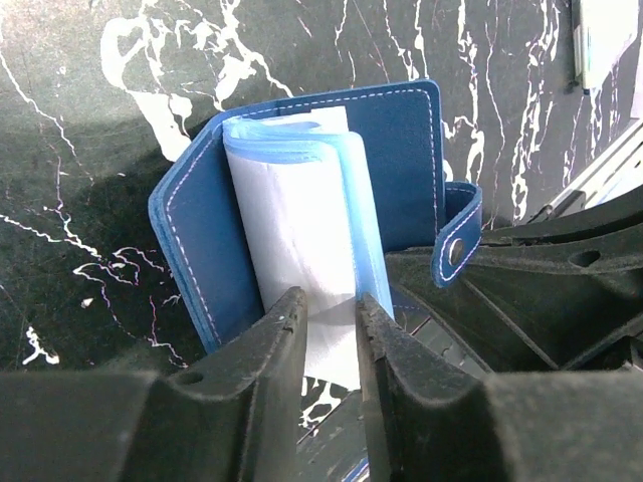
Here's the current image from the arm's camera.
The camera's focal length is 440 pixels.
Query: Test item: indicate whether the card holder located at <395, 109> is located left or right of the gripper.
Result: Right
Query: Along the direction of approach, how far does the card holder located at <395, 109> lie ahead of the tips?
Result: 5.1cm
